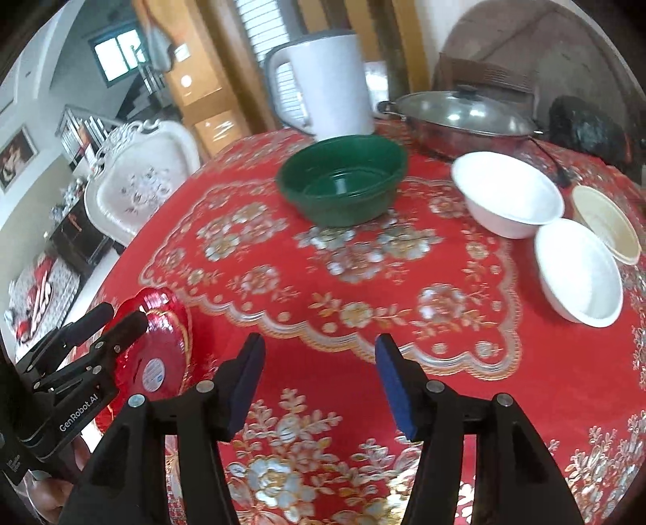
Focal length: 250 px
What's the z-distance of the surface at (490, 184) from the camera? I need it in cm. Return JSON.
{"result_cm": 26.3}
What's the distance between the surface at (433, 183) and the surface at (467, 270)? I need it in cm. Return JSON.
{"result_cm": 16.1}
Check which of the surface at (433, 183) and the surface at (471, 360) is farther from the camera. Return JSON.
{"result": "surface at (433, 183)"}
